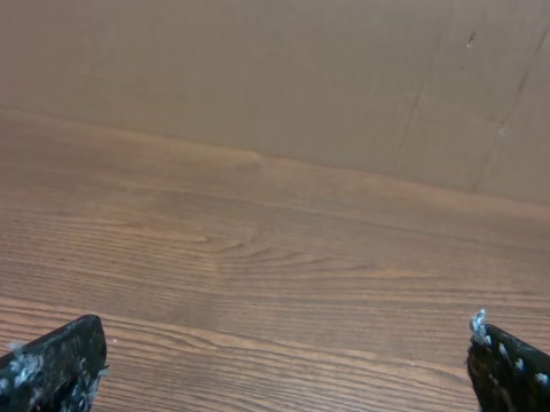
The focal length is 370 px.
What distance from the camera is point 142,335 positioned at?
11.40 inches

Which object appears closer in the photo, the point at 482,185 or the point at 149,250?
the point at 149,250

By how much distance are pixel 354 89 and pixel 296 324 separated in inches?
15.22

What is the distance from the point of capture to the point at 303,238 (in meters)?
0.430

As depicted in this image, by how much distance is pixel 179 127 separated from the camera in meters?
0.623

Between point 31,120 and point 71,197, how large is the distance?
25.9 cm

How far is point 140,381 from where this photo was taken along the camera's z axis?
25.8 centimetres

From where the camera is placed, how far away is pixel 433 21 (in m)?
0.510

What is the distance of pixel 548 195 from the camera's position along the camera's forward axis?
2.024 ft

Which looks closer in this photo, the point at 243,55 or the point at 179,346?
the point at 179,346

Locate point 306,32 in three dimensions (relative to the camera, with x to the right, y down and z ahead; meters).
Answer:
(0.046, -0.250, 0.534)

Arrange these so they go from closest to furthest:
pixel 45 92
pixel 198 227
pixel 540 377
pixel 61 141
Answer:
1. pixel 540 377
2. pixel 198 227
3. pixel 61 141
4. pixel 45 92

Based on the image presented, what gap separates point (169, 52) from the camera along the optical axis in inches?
22.27

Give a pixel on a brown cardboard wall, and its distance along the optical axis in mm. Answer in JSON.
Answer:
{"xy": [304, 79], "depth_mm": 566}

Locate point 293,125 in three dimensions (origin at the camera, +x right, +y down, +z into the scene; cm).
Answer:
(3.1, -13.0, 60.1)

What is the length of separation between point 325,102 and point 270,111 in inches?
3.46

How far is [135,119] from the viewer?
623 mm

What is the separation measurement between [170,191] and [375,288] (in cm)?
27.6
